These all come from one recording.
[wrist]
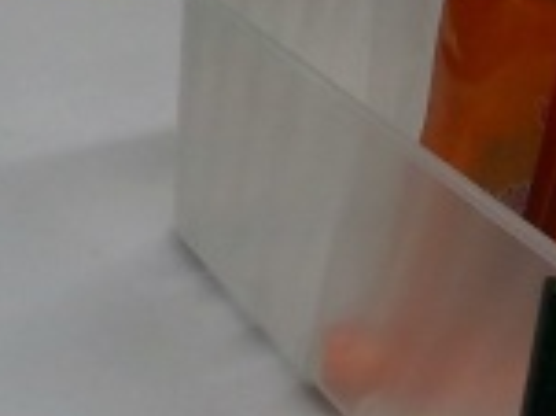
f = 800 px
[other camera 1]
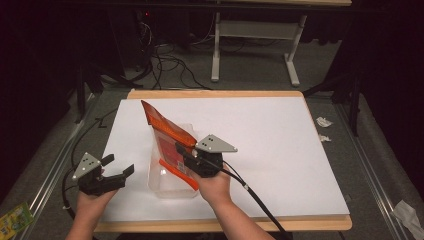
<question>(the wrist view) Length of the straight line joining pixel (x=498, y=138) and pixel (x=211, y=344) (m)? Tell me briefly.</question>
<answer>Straight line: 0.097 m.</answer>
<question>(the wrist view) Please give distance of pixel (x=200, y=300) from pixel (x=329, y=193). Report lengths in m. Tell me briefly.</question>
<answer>Estimated: 0.073 m.</answer>
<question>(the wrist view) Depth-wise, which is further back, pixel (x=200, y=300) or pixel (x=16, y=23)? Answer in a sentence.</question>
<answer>That's pixel (x=16, y=23).</answer>
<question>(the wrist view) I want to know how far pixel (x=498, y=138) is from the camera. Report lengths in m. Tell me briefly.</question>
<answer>Looks like 0.205 m.</answer>
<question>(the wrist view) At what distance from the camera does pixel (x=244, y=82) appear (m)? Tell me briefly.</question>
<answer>0.215 m.</answer>
